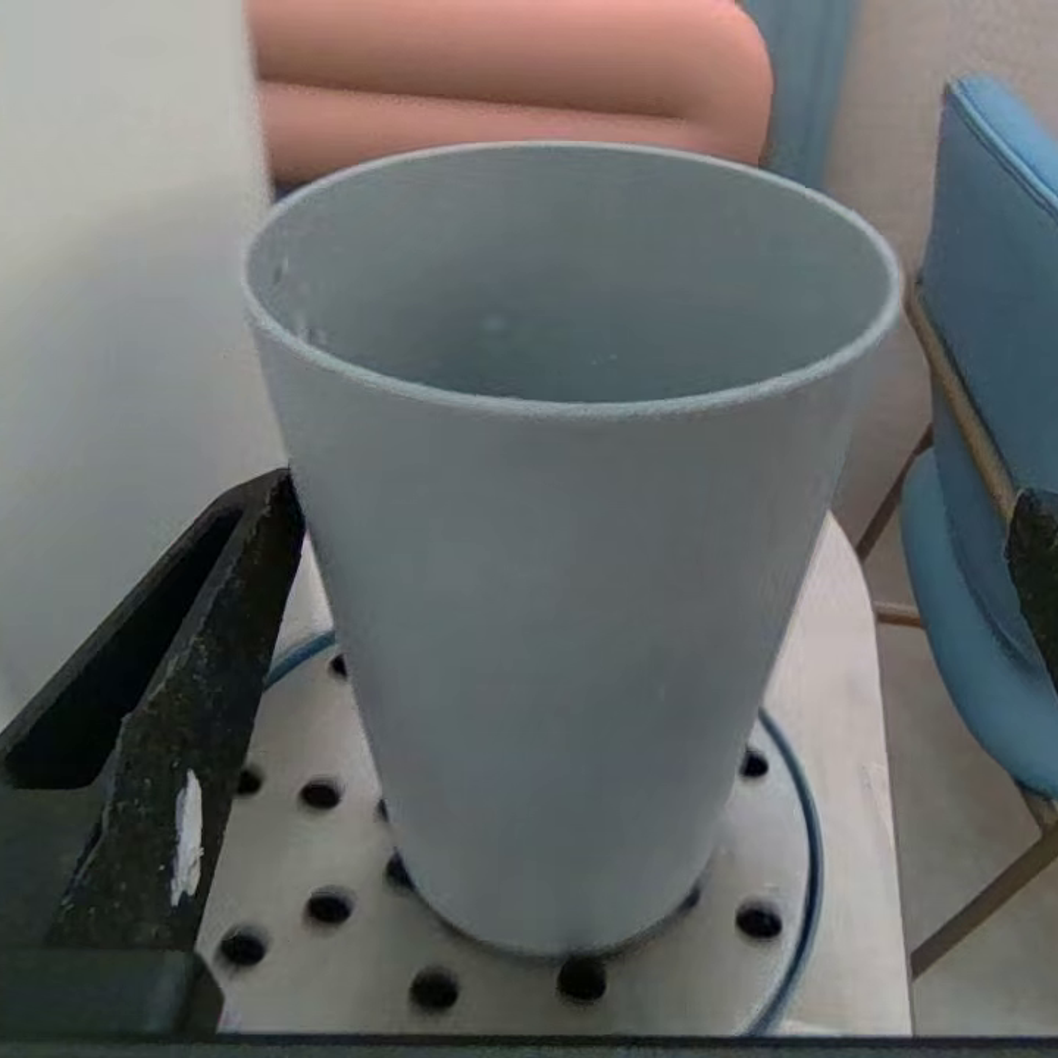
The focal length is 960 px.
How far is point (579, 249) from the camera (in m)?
0.141
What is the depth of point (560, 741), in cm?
12.8
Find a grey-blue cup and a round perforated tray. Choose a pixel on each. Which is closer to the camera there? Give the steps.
Grey-blue cup: at (573, 321), depth ≈ 14.6 cm
Round perforated tray: at (338, 960), depth ≈ 17.2 cm
Comparison: 14.6 < 17.2
Closer to the camera: grey-blue cup
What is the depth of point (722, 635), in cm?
12.1
